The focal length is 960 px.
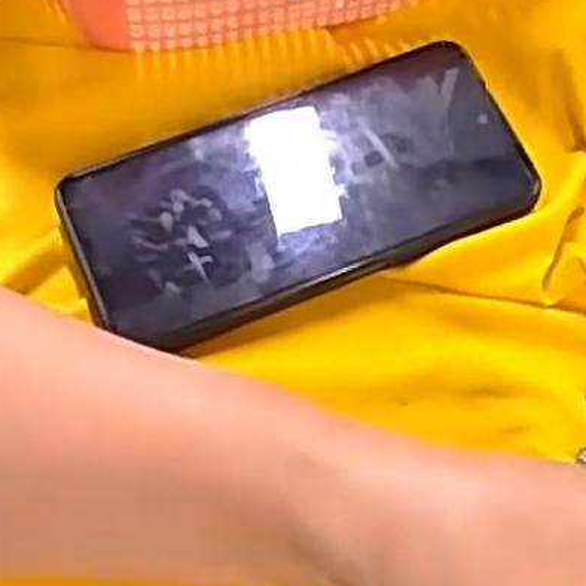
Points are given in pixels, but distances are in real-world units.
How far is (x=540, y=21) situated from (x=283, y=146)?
0.489 ft

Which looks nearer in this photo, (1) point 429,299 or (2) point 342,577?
(2) point 342,577

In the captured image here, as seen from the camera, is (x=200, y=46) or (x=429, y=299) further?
(x=200, y=46)

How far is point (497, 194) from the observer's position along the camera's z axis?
34.4 centimetres

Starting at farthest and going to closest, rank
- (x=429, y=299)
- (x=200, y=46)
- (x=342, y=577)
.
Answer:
1. (x=200, y=46)
2. (x=429, y=299)
3. (x=342, y=577)

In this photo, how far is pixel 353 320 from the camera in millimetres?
338

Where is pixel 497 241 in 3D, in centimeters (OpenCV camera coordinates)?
(7.2, -1.7, 33.8)

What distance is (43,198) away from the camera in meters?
0.366

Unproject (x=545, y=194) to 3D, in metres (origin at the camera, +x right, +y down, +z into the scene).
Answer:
(0.090, -0.035, 0.348)

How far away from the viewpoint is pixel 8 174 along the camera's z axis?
1.222 ft

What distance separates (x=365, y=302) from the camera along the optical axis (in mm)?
341

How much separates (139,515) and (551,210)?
0.613 feet

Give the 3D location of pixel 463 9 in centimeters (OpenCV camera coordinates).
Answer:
(6.6, -10.8, 38.5)

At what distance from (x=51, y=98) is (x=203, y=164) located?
0.249 feet

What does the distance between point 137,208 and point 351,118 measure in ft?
0.279

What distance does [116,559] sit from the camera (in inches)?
9.95

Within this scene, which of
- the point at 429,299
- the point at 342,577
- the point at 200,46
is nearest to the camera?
the point at 342,577

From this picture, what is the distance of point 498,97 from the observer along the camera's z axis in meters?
0.379

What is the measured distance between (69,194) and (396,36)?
0.491 feet

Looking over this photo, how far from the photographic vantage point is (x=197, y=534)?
0.235 meters

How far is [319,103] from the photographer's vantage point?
0.363 m
